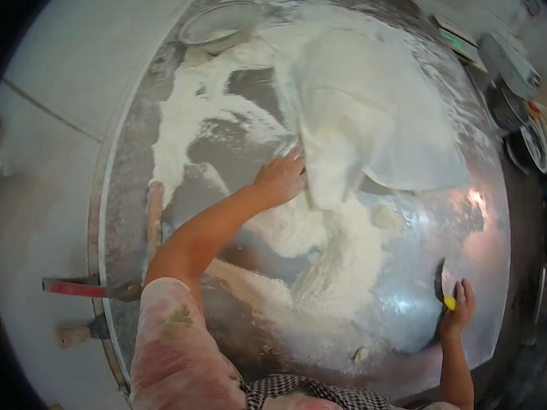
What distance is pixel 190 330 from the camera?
18.6cm

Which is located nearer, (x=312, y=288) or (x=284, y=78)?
(x=312, y=288)

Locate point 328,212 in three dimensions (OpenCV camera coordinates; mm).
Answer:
(99, 14, 369)

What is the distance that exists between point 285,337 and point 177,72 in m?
0.776

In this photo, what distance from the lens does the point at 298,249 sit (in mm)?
388

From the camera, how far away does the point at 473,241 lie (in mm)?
322

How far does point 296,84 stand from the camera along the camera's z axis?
431 mm

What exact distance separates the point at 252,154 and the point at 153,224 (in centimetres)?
27.0

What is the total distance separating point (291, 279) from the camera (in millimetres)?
431

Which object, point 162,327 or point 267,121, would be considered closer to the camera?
point 162,327

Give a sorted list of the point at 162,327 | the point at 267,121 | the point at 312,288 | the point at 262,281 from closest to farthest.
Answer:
the point at 162,327
the point at 312,288
the point at 262,281
the point at 267,121

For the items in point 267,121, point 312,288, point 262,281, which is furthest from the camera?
point 267,121

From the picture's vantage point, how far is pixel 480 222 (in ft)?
1.068

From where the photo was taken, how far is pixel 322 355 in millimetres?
343

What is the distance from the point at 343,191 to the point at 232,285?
0.283 m

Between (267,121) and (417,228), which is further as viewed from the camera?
(267,121)

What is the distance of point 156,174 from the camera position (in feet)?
1.531

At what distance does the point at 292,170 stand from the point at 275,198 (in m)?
0.065

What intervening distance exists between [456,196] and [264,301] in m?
0.487

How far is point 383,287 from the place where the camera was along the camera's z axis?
344 mm

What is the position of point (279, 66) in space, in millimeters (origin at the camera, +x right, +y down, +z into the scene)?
(6, -356, 455)

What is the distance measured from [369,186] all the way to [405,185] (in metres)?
0.083

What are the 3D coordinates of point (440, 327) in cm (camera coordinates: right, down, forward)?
(35.6, 27.3, 29.1)
